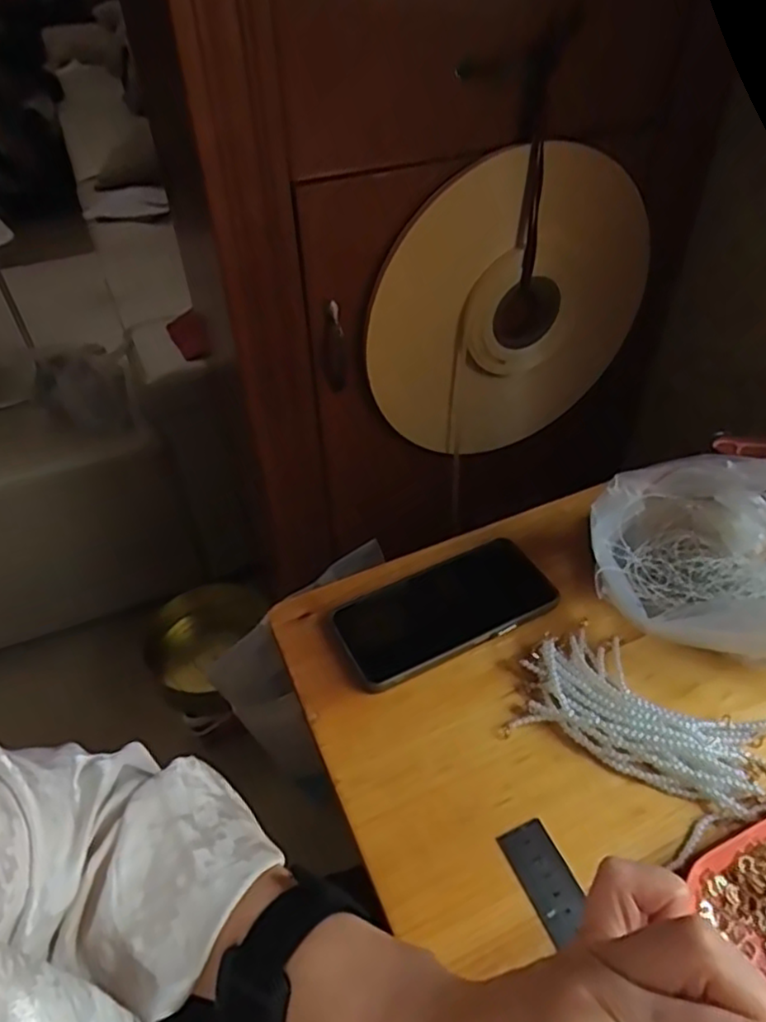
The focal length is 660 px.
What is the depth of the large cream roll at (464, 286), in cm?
78.9
